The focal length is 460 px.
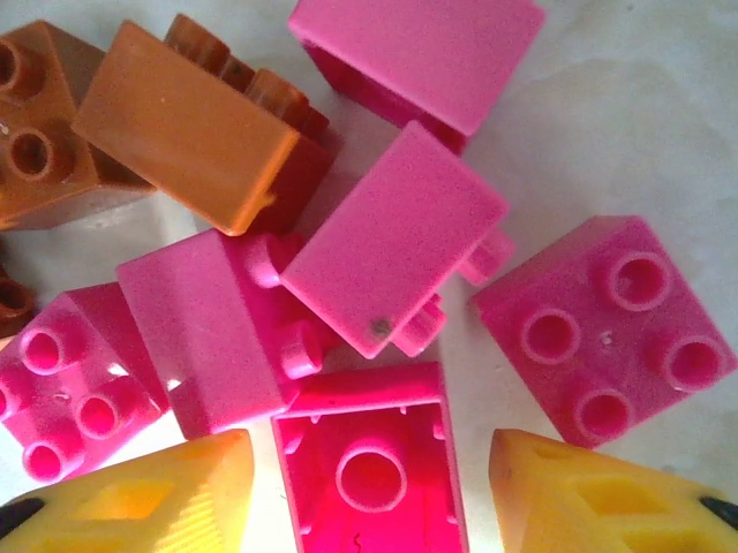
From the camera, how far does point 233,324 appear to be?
0.071 m

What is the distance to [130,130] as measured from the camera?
0.225ft

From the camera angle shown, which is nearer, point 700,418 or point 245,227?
point 245,227

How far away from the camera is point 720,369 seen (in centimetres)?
7.2

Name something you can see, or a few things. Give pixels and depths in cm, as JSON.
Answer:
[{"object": "upturned pink brick", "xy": [369, 444], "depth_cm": 8.2}]

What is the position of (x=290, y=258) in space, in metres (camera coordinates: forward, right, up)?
(0.079, -0.014, 0.004)

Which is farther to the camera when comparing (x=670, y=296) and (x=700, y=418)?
(x=700, y=418)

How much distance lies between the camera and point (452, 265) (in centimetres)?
6.6

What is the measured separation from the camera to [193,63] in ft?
0.218

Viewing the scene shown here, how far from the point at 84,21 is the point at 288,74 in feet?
0.158

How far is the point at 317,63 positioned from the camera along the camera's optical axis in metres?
0.077

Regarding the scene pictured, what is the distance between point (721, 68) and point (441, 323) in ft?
0.245

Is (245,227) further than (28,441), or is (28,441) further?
(28,441)

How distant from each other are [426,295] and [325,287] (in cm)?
1.5

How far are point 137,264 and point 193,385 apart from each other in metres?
0.021

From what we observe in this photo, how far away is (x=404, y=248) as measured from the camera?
67mm

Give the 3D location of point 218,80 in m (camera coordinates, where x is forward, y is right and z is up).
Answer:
(0.067, -0.022, 0.030)

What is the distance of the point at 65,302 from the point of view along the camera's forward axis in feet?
0.292
